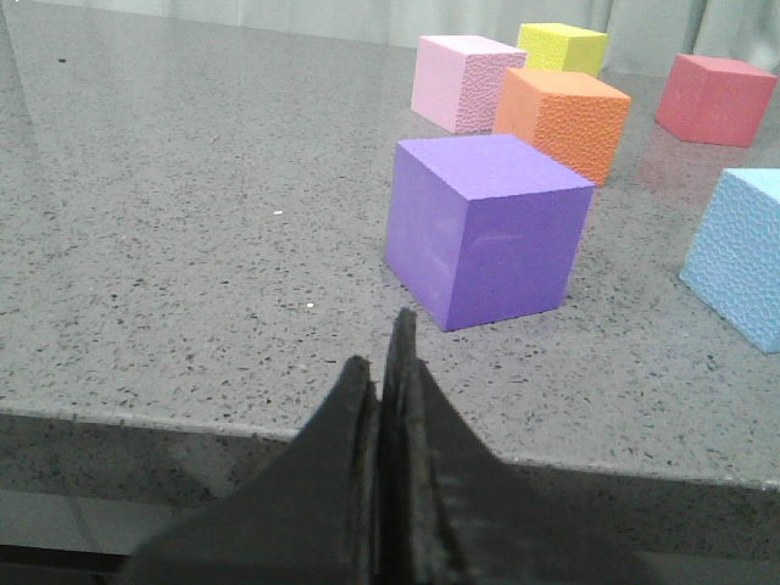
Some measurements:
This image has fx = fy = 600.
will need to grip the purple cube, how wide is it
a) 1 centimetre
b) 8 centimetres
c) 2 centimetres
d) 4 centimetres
b
